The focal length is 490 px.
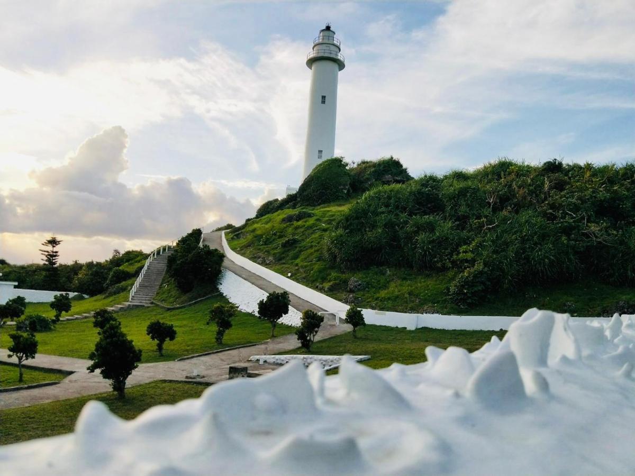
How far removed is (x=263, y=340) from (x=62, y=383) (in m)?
5.93

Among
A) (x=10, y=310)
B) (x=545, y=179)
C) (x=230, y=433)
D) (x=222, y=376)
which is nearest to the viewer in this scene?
(x=230, y=433)

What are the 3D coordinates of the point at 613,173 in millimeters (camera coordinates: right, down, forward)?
(12174, -2643, 20337)

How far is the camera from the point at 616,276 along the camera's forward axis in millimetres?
15987

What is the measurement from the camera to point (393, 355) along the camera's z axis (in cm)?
1119

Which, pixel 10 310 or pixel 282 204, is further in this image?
pixel 282 204

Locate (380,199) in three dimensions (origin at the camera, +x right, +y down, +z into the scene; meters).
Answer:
(2.91, -1.79, 22.75)

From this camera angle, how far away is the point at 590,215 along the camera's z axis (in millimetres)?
18026

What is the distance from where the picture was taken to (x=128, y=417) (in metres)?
7.09

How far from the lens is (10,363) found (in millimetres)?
11582

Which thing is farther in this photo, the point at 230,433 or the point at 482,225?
the point at 482,225

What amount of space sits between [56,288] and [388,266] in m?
23.6

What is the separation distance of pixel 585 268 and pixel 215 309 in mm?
12421

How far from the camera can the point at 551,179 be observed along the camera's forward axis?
20.6 m

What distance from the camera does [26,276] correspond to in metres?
32.7

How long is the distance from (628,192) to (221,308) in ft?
53.0

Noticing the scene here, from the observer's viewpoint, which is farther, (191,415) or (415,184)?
(415,184)

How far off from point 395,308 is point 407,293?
3.11ft

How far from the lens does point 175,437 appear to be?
753 mm

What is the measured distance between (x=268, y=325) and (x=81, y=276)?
2012 cm

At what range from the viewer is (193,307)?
20706 millimetres

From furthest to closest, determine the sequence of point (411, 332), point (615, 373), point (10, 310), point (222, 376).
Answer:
point (10, 310)
point (411, 332)
point (222, 376)
point (615, 373)

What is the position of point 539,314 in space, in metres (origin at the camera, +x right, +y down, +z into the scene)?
(0.68, 0.23, 1.50)
